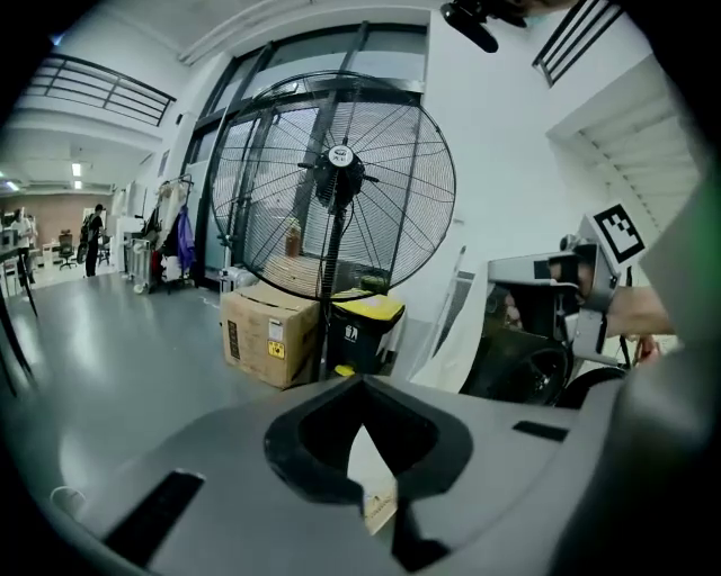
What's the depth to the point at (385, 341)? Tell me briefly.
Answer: Maybe 1073 mm.
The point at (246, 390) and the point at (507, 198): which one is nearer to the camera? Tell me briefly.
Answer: That's the point at (246, 390).
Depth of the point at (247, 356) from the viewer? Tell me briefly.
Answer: 849 mm from the camera.
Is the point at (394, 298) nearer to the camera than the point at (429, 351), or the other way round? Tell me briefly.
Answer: The point at (429, 351).
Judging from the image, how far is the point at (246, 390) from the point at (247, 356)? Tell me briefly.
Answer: roughly 203 mm
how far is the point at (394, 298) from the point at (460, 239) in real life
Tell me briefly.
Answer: My estimate is 652 mm.
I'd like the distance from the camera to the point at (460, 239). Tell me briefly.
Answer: The point at (460, 239) sits about 1097 mm away.
